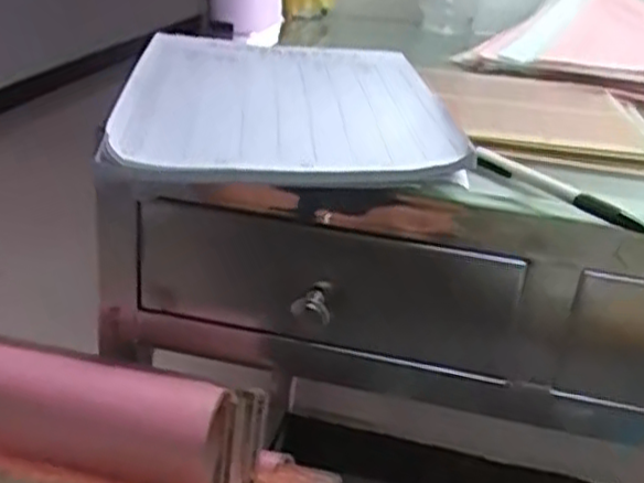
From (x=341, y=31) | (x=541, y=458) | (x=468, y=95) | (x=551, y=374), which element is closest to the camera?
(x=551, y=374)

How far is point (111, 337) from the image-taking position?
1.870 ft

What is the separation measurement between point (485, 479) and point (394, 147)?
0.977m

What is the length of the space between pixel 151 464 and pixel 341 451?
0.786 metres

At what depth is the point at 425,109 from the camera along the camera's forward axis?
0.530m

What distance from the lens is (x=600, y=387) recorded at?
0.507 metres

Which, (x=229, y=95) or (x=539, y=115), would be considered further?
(x=539, y=115)

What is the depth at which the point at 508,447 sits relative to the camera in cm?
127.2

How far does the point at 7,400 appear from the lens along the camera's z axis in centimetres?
51.7

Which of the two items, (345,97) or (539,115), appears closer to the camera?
(345,97)

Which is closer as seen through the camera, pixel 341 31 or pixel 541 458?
pixel 341 31

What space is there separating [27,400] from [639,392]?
1.322ft

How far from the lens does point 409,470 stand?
1.298m

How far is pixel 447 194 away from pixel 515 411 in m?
0.157

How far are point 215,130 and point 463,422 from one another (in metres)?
0.956

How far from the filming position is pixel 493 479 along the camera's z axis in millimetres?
1305

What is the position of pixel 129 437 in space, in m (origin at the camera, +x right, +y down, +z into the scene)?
(-0.129, 0.131, 0.520)

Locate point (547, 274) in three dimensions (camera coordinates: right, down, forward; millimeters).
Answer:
(135, 19, 471)

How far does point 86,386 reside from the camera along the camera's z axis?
1.646 ft

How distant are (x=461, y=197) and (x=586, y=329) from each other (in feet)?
0.380

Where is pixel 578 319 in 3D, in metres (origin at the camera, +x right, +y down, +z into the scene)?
(0.154, 0.047, 0.475)

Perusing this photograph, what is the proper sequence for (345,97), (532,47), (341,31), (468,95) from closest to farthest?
(345,97), (468,95), (532,47), (341,31)

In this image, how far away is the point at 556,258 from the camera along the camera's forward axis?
470 millimetres
